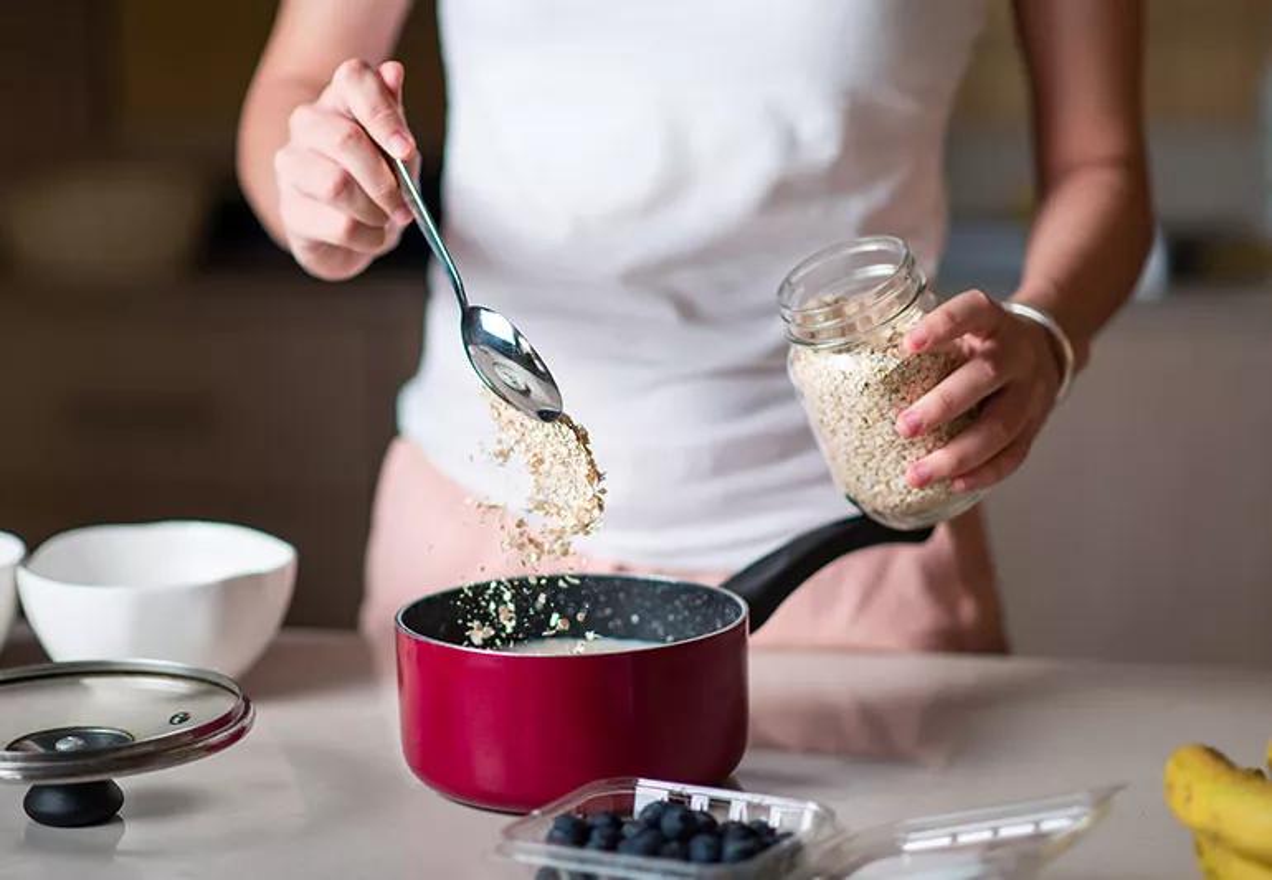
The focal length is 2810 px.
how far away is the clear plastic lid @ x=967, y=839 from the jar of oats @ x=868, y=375 0.30 metres
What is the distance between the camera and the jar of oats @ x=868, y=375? 1.35 metres
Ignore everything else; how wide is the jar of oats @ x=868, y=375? 0.08 metres
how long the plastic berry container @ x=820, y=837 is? 0.23 metres
